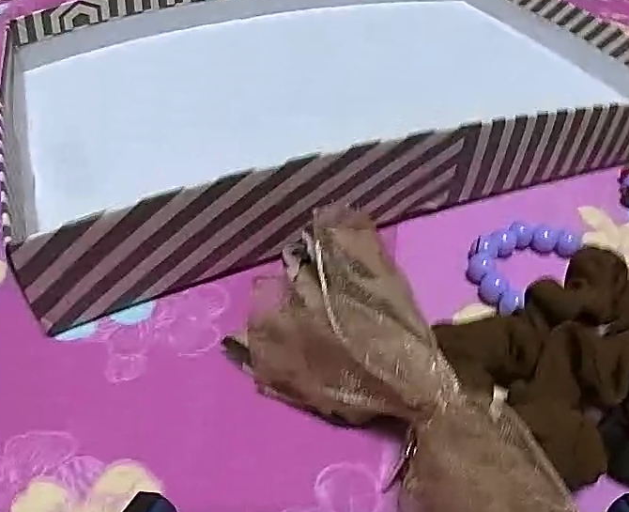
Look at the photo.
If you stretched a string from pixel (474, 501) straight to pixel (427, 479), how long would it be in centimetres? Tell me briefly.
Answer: Somewhere around 1.1 cm.
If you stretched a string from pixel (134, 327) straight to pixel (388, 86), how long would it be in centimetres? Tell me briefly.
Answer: Somewhere around 18.8 cm.
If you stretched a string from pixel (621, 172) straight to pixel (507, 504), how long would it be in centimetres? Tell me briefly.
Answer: Somewhere around 20.7 cm.
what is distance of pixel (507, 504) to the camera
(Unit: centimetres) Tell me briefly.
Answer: Close to 8.6 cm.
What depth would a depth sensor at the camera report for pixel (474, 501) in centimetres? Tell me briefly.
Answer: Approximately 8.9 cm.
